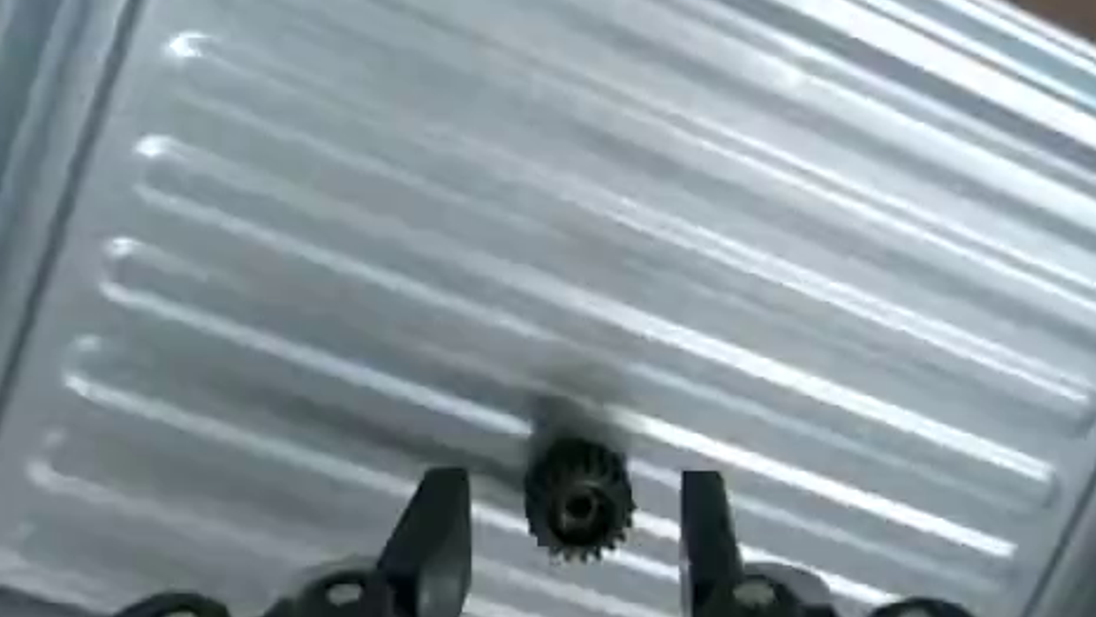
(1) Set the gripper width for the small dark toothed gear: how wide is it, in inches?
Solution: 0.8 inches.
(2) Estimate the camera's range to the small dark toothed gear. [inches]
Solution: 7.0 inches.
